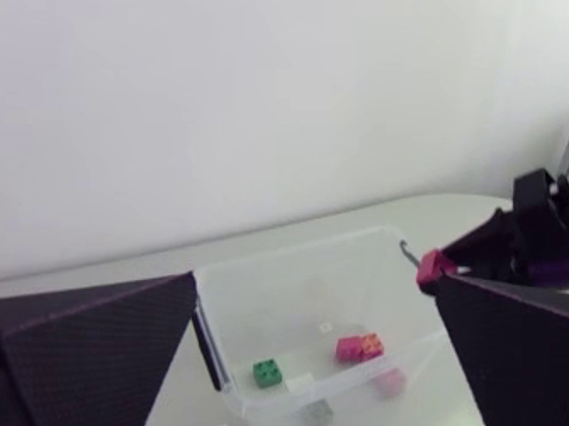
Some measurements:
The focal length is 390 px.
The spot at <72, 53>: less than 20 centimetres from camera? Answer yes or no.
No
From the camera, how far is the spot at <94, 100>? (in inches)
20.6 inches
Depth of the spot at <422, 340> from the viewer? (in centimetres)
35.6 centimetres
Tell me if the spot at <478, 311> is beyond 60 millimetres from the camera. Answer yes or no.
Yes
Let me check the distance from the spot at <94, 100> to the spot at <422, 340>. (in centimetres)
54.9 centimetres
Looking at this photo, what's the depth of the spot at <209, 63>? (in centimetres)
56.7 centimetres
